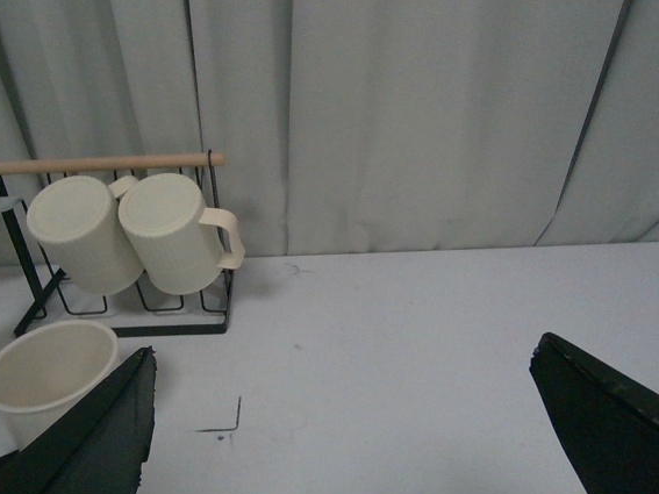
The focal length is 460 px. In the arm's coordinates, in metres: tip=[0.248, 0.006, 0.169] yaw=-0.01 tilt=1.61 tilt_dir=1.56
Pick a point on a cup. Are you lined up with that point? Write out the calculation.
Cup: at (37, 391)
Where the gripper would land if lowered straight down: below the image
Gap right in the image ≈ -0.220 m
Gap up in the image ≈ 0.198 m
Image right, in the arm's axes = (cos(yaw), sin(yaw)) = (cos(-0.01), sin(-0.01)) = (1.000, -0.010)
Image up, in the arm's axes = (-sin(yaw), cos(yaw)) = (0.010, 1.000)
Move = gap right × image right + gap up × image up = -0.220 × (1.000, -0.010) + 0.198 × (0.010, 1.000) = (-0.218, 0.200) m
Goal = tip + move = (0.248, 0.006) + (-0.218, 0.200) = (0.030, 0.206) m
Length of the move = √((-0.218)² + 0.200²) = 0.296 m
Lined up (within 0.02 m)? 0.296 ≥ 0.02, so no
